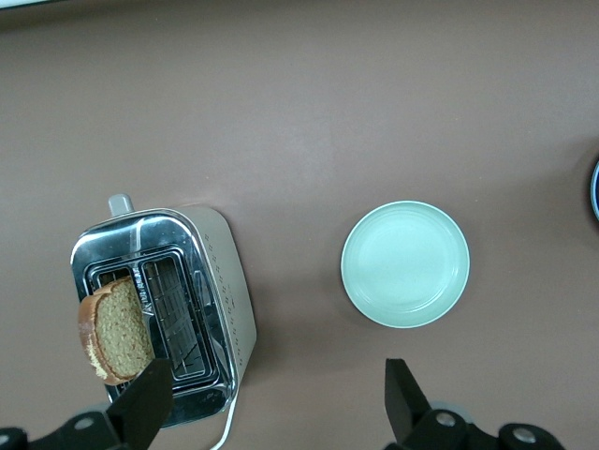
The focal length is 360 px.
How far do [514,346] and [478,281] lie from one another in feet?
0.409

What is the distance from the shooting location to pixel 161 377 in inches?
5.49

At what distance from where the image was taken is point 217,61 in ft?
1.829

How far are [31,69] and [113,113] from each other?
14.3 cm

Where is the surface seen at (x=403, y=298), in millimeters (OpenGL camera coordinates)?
(162, -111, -578)

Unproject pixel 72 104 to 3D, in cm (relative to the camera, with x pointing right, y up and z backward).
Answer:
(-36.2, 19.6, -56.5)

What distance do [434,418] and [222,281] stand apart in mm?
361

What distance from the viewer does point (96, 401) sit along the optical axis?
23.74 inches

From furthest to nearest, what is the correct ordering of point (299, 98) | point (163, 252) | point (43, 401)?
point (43, 401), point (299, 98), point (163, 252)

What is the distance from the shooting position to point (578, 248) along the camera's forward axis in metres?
0.576

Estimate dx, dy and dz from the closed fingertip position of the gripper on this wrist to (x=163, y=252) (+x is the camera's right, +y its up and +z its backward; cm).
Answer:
(-14.2, 3.6, -23.2)

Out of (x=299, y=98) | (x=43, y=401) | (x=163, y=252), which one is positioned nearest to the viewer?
(x=163, y=252)

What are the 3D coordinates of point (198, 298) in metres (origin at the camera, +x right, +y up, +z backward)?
(-0.115, -0.077, -0.402)

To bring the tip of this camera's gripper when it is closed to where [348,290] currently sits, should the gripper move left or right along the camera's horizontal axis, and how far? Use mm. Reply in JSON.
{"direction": "right", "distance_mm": 82}

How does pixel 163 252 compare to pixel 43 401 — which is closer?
pixel 163 252

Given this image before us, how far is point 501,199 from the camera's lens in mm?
571

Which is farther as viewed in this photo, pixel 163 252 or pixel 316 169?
pixel 316 169

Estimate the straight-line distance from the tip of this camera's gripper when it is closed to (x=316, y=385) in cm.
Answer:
47.7

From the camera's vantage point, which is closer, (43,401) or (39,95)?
(39,95)

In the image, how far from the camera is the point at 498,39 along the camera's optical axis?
1.807ft

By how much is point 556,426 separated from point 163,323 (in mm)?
649

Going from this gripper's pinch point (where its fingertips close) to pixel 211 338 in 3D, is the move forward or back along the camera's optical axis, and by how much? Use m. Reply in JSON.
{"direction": "forward", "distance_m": 0.243}

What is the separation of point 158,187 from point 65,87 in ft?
0.694

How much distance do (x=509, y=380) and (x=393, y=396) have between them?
0.583 meters

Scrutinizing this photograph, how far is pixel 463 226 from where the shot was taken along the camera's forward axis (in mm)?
575

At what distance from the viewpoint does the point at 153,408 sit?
132 millimetres

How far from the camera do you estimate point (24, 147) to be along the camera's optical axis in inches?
22.48
